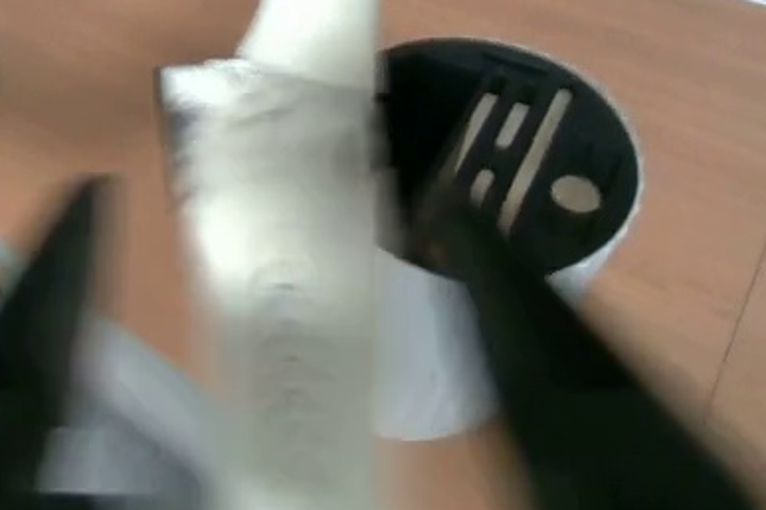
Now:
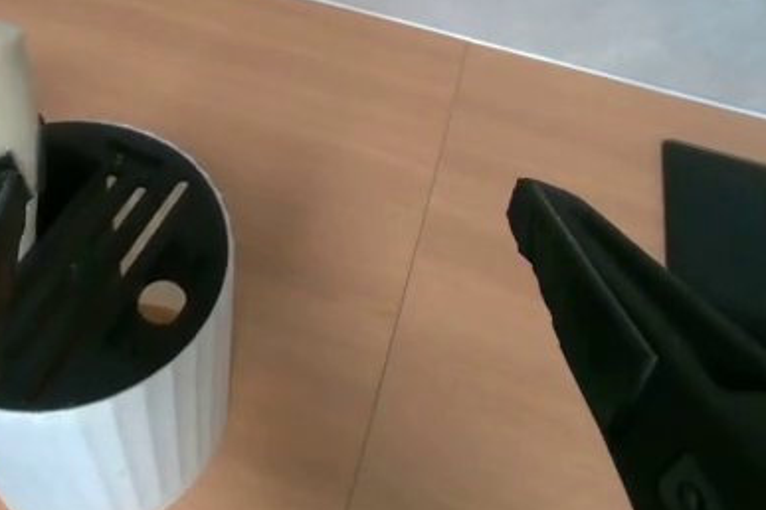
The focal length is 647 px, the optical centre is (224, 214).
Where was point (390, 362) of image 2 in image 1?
[730, 364]
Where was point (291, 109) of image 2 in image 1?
[611, 86]
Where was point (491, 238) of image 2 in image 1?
out of view
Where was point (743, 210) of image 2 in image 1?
out of view
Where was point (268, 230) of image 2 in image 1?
hidden
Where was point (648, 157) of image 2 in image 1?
out of view
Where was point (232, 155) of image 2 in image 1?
hidden
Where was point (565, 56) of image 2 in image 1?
out of view
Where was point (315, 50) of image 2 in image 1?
[642, 26]
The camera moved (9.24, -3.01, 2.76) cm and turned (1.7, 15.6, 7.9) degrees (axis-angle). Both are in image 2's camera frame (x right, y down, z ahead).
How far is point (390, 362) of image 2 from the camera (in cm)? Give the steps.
In image 1: (730, 364)
Lens distortion: too large to triangulate
Estimated depth ≈ 42.7 cm
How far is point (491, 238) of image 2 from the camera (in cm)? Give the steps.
In image 1: out of view, so can't triangulate
Estimated depth ≈ 49.5 cm
